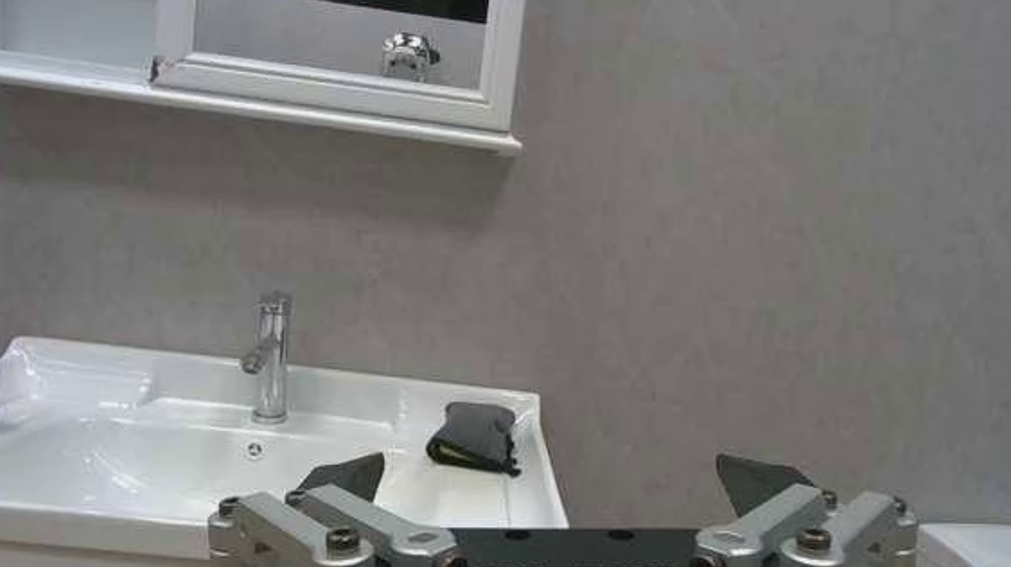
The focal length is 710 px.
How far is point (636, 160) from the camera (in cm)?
107.9
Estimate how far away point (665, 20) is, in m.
1.052
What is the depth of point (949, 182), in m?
1.109
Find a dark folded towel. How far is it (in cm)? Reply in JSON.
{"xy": [473, 435], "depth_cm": 96.6}
